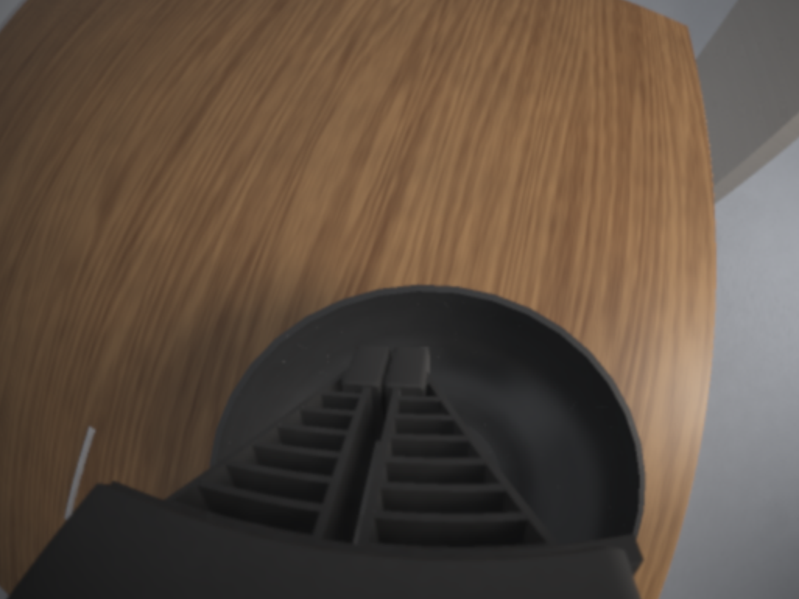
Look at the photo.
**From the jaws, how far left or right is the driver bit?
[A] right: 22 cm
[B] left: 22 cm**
[B] left: 22 cm

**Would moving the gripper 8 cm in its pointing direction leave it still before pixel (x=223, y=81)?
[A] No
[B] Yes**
[B] Yes

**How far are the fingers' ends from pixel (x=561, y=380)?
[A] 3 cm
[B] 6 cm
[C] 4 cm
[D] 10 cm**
[D] 10 cm

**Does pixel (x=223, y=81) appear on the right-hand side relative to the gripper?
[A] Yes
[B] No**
[B] No

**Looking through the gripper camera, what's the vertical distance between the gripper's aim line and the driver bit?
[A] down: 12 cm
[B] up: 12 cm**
[A] down: 12 cm

